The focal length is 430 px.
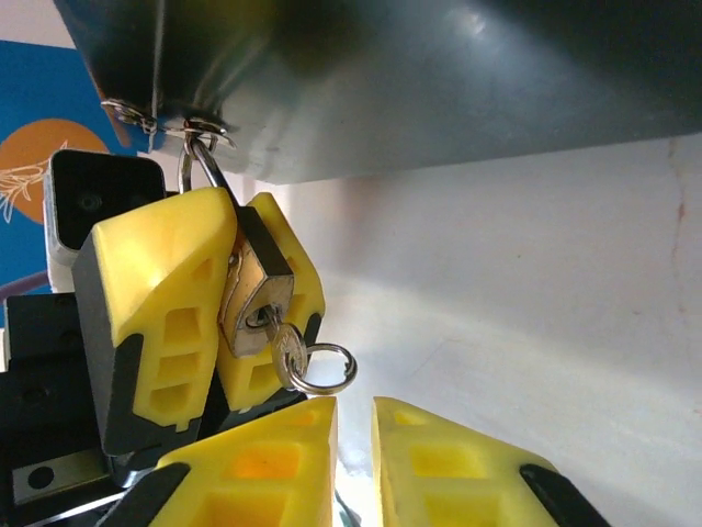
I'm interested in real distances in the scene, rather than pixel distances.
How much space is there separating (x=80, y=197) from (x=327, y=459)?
15.0 centimetres

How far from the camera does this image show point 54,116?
65.0 centimetres

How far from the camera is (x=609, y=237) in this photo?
117 mm

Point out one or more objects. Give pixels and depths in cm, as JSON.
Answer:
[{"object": "thin key", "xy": [287, 354], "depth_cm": 10.4}, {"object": "slick padlock", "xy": [255, 294], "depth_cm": 9.6}]

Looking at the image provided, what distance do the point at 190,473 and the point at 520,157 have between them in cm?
13.2

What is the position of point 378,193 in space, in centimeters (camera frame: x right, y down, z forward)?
(1.6, -3.8, 23.4)

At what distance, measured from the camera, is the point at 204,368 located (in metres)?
0.11

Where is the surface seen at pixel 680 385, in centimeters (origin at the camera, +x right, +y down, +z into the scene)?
(8.0, 2.9, 10.3)

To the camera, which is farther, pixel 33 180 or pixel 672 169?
pixel 33 180

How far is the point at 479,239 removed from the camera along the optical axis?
0.16 m

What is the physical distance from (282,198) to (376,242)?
191 mm

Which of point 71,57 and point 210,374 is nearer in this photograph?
point 210,374

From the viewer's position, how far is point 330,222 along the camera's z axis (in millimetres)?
300

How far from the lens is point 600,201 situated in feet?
0.39

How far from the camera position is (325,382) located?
33.0 centimetres

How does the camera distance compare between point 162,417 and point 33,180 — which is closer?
point 162,417

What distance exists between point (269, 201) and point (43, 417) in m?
0.09

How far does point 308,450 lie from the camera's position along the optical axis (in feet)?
0.23
